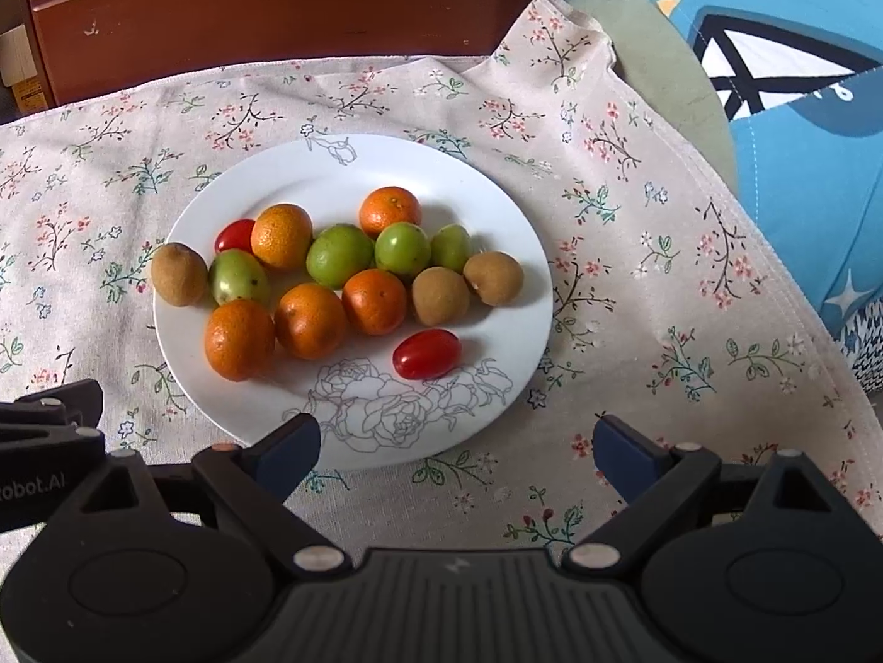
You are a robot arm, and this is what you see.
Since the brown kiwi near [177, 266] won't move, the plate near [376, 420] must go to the left in the image to meet it.
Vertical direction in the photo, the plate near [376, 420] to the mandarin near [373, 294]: up.
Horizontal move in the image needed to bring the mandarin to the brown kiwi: left.
